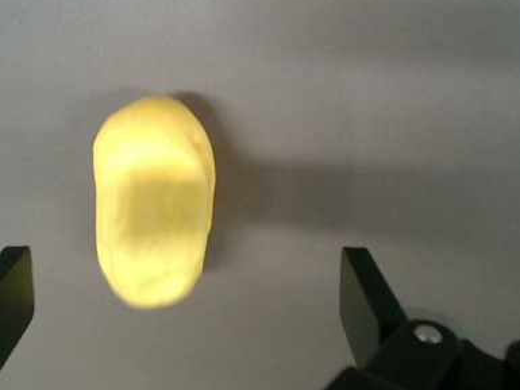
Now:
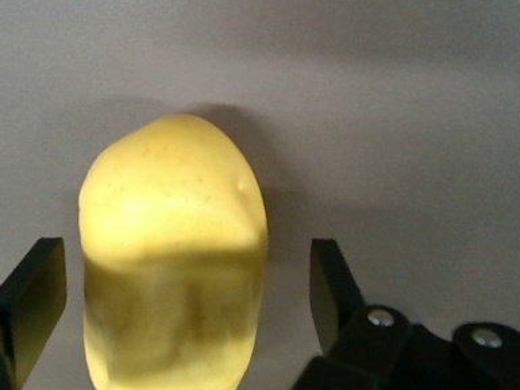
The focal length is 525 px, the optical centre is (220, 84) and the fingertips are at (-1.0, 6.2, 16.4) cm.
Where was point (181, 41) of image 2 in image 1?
[165, 51]
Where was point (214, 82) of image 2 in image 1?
[187, 78]
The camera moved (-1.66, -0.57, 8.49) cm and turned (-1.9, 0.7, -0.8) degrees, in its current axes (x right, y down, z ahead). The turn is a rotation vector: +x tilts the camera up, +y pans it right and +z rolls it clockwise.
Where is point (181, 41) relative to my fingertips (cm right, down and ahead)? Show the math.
In image 1: (165, 51)
Lens distortion: small
Corrected for the turn = (165, 51) rotated by (1.9, -0.7, 0.8) degrees = (159, 33)
Parallax in x = 159 - 181 = -22 px
Pixels from centre = 159 - 220 = -61 px
Depth = (focal length × move right - pixels from centre × move ahead) / parallax = (525 × (-1.66) - (-61) × 8.49) / (-22) = (-871.5 - (-517.89)) / (-22) = -353.61 / (-22) = 16.1 cm
Right of the camera = (x - centre x) × depth / focal length = (181 - 220) × 16.1 / 525 = -1.2 cm
Down from the camera = (y - centre y) × depth / focal length = (41 - 84) × 16.1 / 525 = -1.3 cm
From the fingertips = (right, down, depth) - fingertips = (-1.2, -1.3, 16.1) - (-1.0, 6.2, 16.4) = (-0.2, -7.5, -0.3) cm
Would the fingertips close on that exact spot? no
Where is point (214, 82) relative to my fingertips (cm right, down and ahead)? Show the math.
In image 1: (187, 78)
Lens distortion: small
Corrected for the turn = (187, 78) rotated by (1.9, -0.7, 0.8) degrees = (181, 60)
Parallax in x = 181 - 214 = -33 px
Pixels from centre = 181 - 220 = -39 px
Depth = (focal length × move right - pixels from centre × move ahead) / parallax = (525 × (-1.66) - (-39) × 8.49) / (-33) = (-871.5 - (-331.11)) / (-33) = -540.39 / (-33) = 16.4 cm
Right of the camera = (x - centre x) × depth / focal length = (214 - 220) × 16.4 / 525 = -0.2 cm
Down from the camera = (y - centre y) × depth / focal length = (82 - 84) × 16.4 / 525 = -0.1 cm
From the fingertips = (right, down, depth) - fingertips = (-0.2, -0.1, 16.4) - (-1.0, 6.2, 16.4) = (0.8, -6.3, 0.0) cm
Would the fingertips close on that exact spot? no
